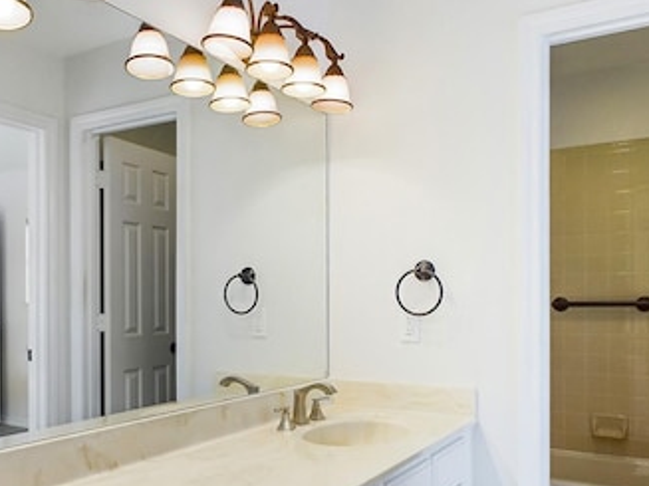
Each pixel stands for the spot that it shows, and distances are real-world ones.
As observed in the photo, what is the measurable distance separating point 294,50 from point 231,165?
0.56 meters

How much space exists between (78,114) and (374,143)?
49.7 inches

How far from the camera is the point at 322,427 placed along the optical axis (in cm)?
216

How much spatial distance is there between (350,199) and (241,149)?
55 centimetres

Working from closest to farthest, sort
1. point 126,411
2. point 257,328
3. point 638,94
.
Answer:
point 126,411, point 257,328, point 638,94

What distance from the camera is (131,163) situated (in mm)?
1789

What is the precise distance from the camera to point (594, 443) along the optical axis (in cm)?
369

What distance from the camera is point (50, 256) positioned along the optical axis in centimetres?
150

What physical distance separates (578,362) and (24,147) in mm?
3266

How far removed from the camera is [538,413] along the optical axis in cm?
222

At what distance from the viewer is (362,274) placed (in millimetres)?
2551

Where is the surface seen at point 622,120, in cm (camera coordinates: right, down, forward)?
(156, -64, 375)

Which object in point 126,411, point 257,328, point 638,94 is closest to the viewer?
point 126,411

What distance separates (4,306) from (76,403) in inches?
12.1

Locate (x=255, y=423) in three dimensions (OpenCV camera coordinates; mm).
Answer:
(-232, 598, 2119)

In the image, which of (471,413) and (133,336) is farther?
(471,413)

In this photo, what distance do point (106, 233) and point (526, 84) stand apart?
57.7 inches

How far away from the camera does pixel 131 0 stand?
69.1 inches

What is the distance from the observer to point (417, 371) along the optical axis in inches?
94.9

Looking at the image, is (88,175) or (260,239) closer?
(88,175)

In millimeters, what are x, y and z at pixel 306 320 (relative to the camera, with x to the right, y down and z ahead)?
(-74, 298, 2493)

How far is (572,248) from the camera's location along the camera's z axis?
3.85m

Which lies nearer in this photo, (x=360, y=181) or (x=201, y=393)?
(x=201, y=393)
